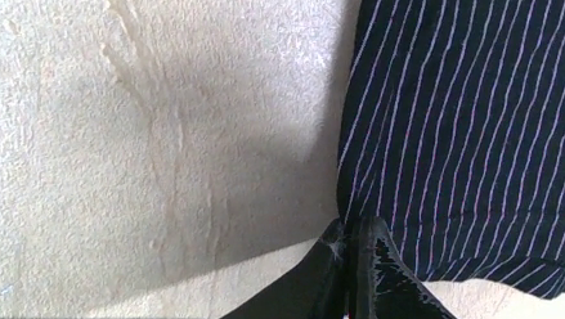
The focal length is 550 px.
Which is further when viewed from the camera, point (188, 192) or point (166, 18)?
point (188, 192)

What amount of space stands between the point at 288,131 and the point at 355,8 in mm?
34

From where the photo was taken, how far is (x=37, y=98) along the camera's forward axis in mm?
121

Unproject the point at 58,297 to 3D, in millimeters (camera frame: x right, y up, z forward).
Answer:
(-52, -33, 145)

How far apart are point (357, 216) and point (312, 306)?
6.7cm

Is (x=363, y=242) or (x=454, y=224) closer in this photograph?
(x=363, y=242)

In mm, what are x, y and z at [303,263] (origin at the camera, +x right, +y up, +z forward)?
(4, -20, 111)

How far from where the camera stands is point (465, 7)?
133 millimetres

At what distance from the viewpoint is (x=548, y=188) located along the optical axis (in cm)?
16.5

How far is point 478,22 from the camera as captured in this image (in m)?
0.136

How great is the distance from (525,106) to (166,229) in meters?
0.103

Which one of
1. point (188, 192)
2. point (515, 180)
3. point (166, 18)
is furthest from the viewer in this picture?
point (515, 180)

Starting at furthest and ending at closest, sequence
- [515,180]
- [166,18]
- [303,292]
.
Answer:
[515,180] → [166,18] → [303,292]

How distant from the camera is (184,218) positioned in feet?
0.469

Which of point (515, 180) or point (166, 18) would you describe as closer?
point (166, 18)

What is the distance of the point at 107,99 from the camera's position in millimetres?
125

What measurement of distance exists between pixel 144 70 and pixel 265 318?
0.064 m

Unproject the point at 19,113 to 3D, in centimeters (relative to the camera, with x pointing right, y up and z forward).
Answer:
(-5.1, 0.9, 12.2)

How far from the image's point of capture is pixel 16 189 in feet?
0.425

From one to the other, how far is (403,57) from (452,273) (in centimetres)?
7.6

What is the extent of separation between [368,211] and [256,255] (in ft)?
0.106

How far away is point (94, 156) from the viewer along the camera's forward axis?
0.426 ft

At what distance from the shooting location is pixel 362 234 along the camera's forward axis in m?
0.130
